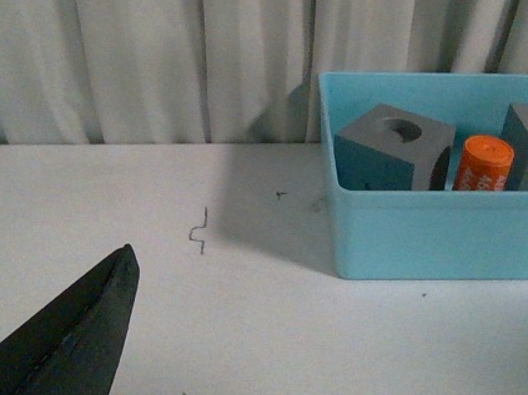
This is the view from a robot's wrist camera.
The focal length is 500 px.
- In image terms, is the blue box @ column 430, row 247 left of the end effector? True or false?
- false
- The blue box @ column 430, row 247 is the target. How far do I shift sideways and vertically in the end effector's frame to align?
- The alignment correction needed for the blue box @ column 430, row 247 in gripper coordinates is 4.5 inches to the right and 8.3 inches down.
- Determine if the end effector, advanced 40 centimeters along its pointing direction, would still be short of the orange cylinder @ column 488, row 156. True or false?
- false
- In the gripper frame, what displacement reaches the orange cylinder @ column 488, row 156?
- In the tool frame, the offset from the fingertips to the orange cylinder @ column 488, row 156 is 7.0 inches to the right, 6.4 inches down and 12.2 inches forward.
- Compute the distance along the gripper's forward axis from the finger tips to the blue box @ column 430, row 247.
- Close to 9.5 inches.
